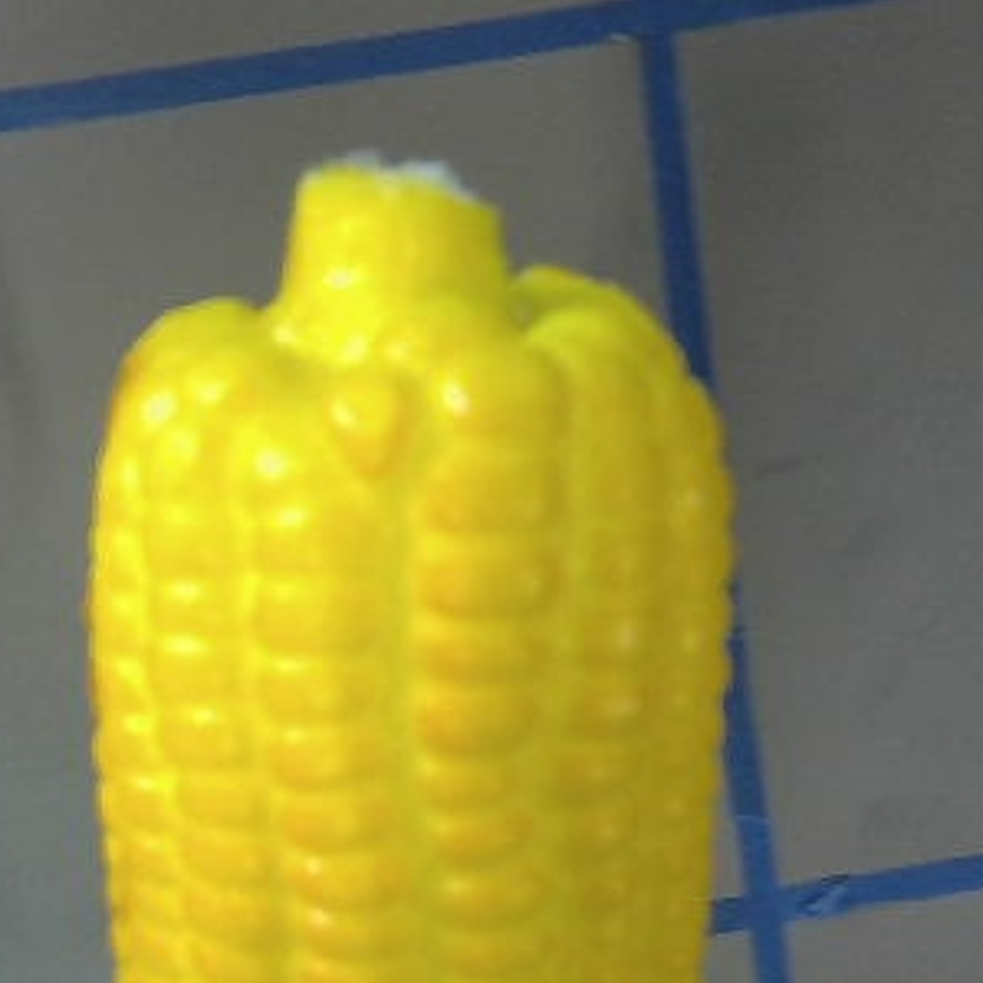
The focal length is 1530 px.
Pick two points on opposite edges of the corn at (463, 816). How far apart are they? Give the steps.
True span: about 4.4 cm
Opposite edges: (103, 816), (711, 816)
Apparent span = 711 - 103 = 608 px
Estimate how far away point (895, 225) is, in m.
0.398
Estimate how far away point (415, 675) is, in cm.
9.4
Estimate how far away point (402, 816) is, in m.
0.097
